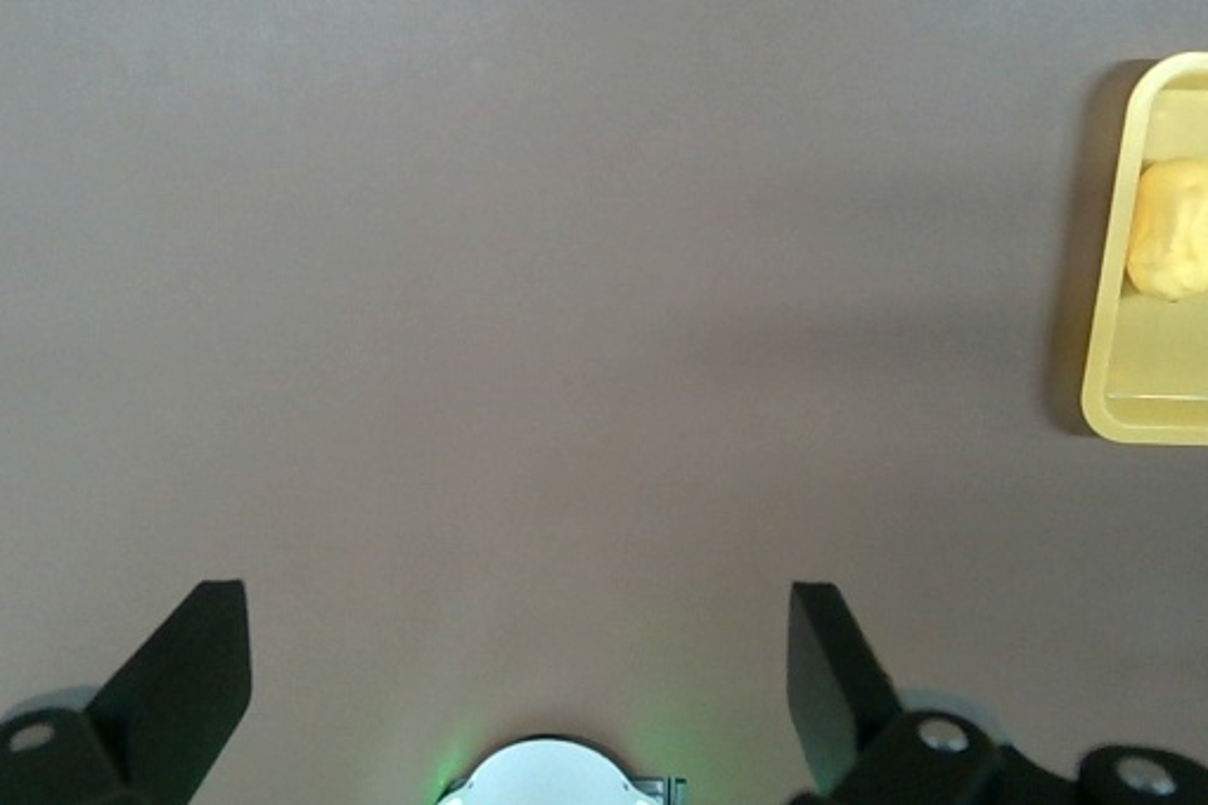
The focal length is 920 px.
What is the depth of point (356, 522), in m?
0.70
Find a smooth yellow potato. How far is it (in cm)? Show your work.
Location: (1190, 204)
Endpoints: (1175, 298), (1197, 160)
Apparent span = sqrt((1197 - 1175)^2 + (298 - 160)^2) = 140 px
Physical span: about 9.0 cm
Distance from the camera = focal length * physical span / apparent span = 920 * 9.0 / 140 = 59.1 cm
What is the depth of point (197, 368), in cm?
67.9
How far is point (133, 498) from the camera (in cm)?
70.7
